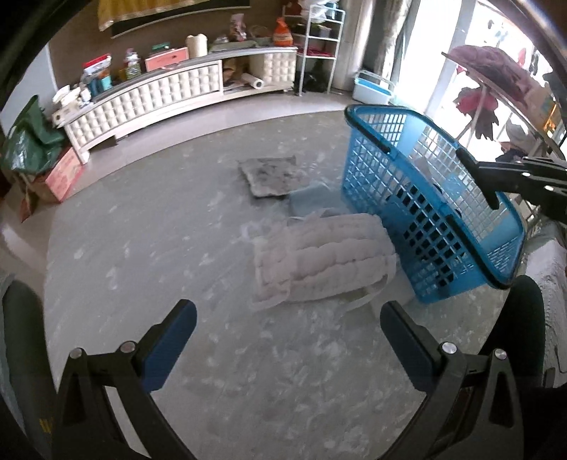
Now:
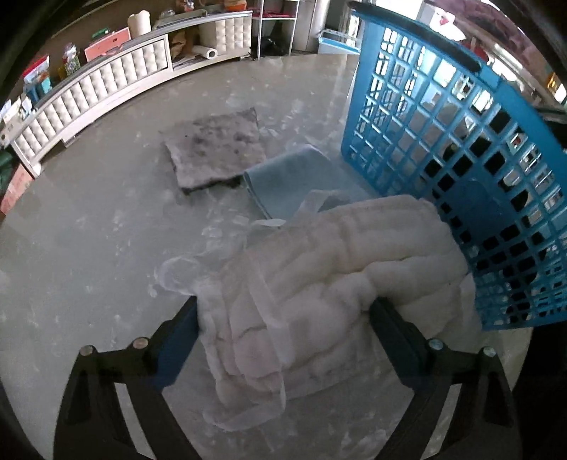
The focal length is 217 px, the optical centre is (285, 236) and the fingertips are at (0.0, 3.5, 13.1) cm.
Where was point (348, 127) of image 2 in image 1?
[343, 176]
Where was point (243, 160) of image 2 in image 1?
[287, 187]
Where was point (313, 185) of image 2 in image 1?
[322, 204]
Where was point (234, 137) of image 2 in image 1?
[282, 173]
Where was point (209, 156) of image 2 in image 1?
[268, 181]
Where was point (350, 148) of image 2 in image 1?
[344, 187]
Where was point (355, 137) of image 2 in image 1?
[346, 181]
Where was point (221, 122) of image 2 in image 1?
[275, 163]
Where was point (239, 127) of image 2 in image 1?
[285, 168]
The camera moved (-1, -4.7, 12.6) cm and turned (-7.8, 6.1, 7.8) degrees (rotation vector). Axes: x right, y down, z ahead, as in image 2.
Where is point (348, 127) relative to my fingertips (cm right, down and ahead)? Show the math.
In image 1: (343, 176)
Lens distortion: too large to triangulate
Estimated depth: about 14.0 cm
Right of the camera: about 4.6 cm
Down from the camera: about -8.0 cm
From the fingertips = (right, down, depth) - fingertips = (4.6, -8.0, 14.0) - (0.0, 3.5, 13.1) = (4.6, -11.5, 0.9) cm
Between the fingers? no
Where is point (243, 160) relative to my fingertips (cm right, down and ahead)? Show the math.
In image 1: (287, 187)
Lens distortion: too large to triangulate
Estimated depth: about 14.0 cm
Right of the camera: about -2.9 cm
Down from the camera: about -5.2 cm
From the fingertips = (right, down, depth) - fingertips = (-2.9, -5.2, 14.0) - (0.0, 3.5, 13.1) = (-2.9, -8.7, 0.9) cm
Between the fingers? no
